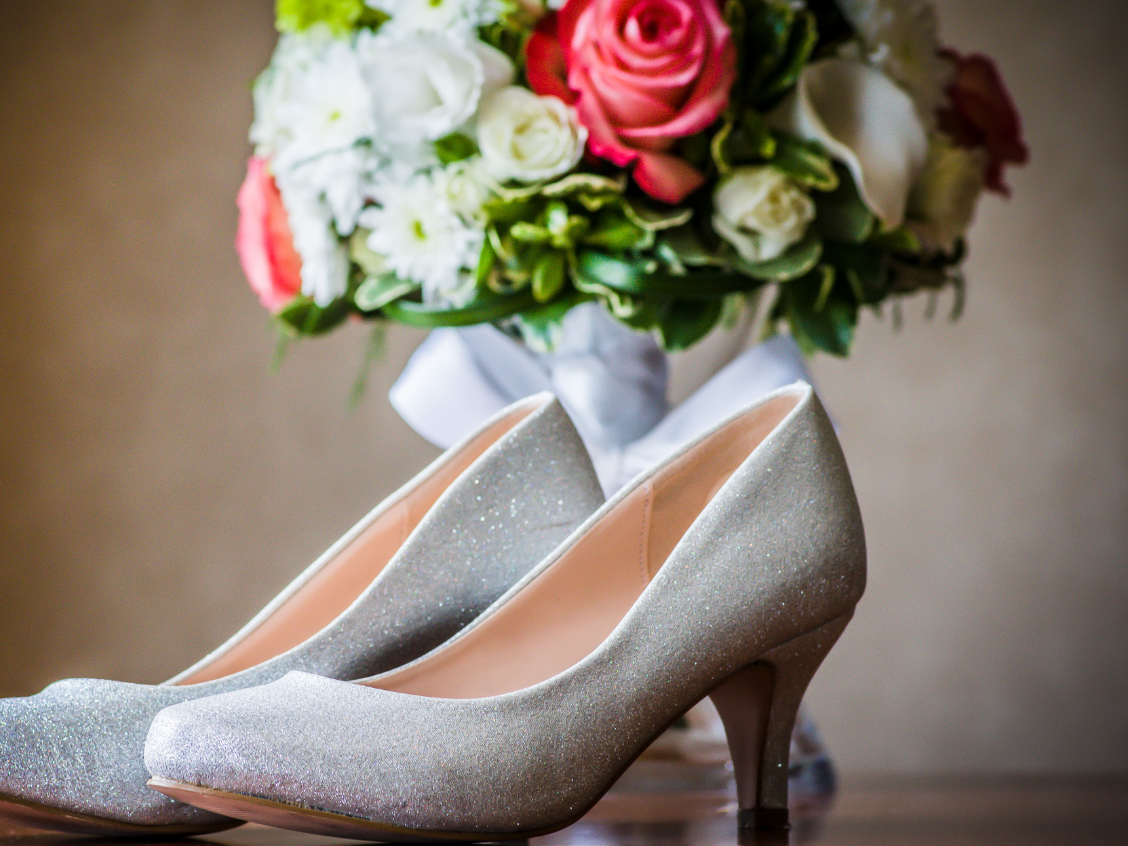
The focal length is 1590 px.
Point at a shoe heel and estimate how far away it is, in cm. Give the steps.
Position in the image: (768, 721)
Opposite edges: (741, 827), (796, 638)
Size in the image = sqrt((796 - 741)**2 + (827 - 638)**2) = 197 px
Real size ~ 6.1 cm
Depth = focal length * real size / size in the image = 1590 * 6.1 / 197 = 49.2 cm
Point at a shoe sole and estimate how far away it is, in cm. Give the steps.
Position in the image: (324, 820)
Opposite edges: (149, 782), (570, 824)
Size in the image = sqrt((570 - 149)**2 + (824 - 782)**2) = 423 px
Real size ~ 10.6 cm
Depth = focal length * real size / size in the image = 1590 * 10.6 / 423 = 39.8 cm
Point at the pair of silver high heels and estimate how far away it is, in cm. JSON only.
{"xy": [464, 655], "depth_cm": 49.9}
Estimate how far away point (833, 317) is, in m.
0.63
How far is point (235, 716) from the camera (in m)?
0.41
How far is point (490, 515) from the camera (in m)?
0.51
